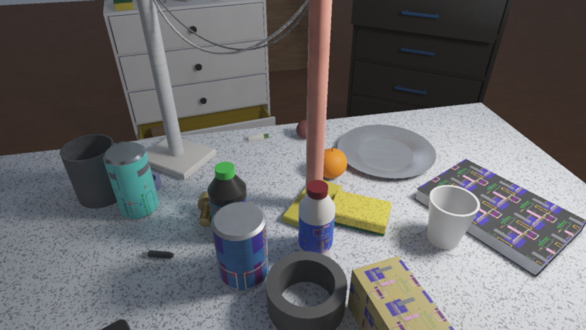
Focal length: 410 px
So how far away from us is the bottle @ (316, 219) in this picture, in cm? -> 57.9 cm
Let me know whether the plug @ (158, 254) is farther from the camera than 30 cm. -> yes
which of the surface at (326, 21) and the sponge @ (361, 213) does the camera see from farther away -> the sponge @ (361, 213)
